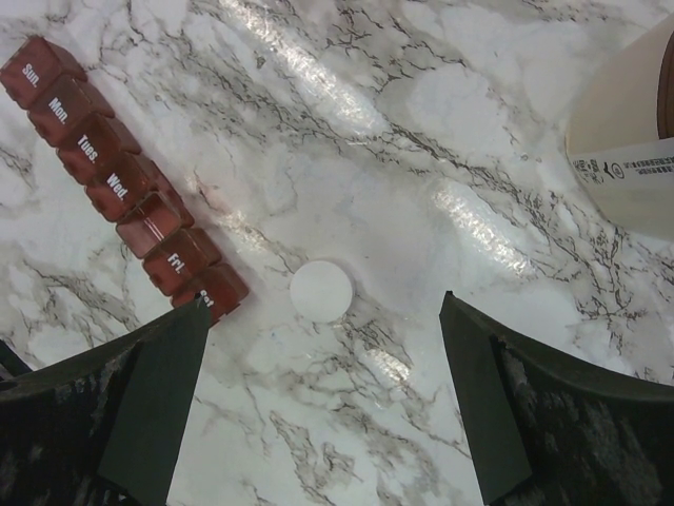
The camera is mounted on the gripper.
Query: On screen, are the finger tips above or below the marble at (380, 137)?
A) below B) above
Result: A
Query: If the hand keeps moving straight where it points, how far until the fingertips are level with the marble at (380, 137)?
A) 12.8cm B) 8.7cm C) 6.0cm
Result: A
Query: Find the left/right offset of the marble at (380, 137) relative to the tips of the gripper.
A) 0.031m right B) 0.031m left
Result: A
